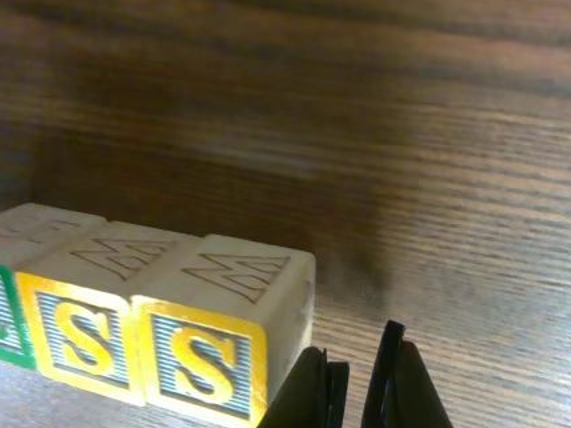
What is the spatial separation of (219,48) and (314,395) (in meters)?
0.074

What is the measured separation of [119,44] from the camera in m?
0.107

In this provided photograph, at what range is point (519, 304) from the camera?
3.65 inches

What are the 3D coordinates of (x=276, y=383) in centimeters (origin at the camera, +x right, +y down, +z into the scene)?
(-0.2, 3.6, 9.2)

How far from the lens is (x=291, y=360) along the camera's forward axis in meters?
0.099

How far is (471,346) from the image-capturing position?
0.101 m

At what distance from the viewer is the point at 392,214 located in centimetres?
9.7

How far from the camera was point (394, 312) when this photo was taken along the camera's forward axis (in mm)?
105

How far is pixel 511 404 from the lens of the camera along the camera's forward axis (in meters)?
0.103

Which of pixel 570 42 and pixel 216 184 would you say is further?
pixel 216 184

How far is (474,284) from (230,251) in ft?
0.190

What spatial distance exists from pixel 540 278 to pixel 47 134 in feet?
0.429

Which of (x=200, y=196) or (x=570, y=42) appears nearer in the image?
(x=570, y=42)

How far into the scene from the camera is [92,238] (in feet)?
0.376

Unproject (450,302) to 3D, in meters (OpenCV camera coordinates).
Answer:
(0.039, 0.021, 0.099)

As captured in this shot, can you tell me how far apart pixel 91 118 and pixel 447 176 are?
9.1 cm

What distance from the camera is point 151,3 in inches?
3.94

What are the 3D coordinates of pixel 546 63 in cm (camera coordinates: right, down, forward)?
(4.8, -2.8, 7.5)

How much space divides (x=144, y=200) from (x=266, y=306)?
0.052 m

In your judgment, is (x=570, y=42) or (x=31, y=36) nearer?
(x=570, y=42)

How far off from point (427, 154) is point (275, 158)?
0.114 ft
